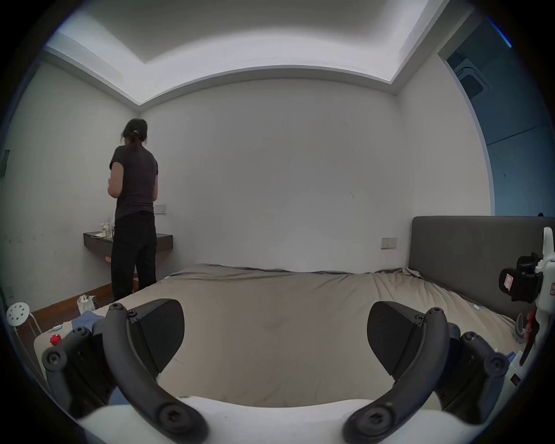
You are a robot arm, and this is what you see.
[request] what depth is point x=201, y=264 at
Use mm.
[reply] Around 1336 millimeters.
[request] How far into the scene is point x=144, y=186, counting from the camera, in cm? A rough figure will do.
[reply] Around 76 centimeters.
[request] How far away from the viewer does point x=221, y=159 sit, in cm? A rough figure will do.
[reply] Around 134 centimeters.
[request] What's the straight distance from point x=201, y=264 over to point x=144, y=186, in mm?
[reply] Around 832 millimeters.
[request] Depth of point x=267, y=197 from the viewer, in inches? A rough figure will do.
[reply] Around 52 inches.
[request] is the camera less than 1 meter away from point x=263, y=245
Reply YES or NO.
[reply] NO.
